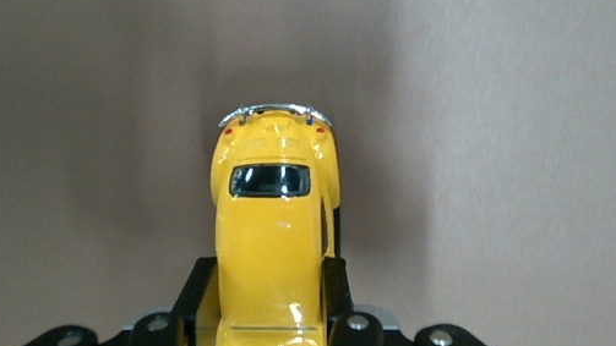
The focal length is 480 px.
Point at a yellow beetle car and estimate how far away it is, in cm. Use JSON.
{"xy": [274, 166], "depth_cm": 14.4}
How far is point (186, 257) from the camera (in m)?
0.184
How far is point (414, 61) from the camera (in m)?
0.166
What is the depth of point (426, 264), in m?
0.173
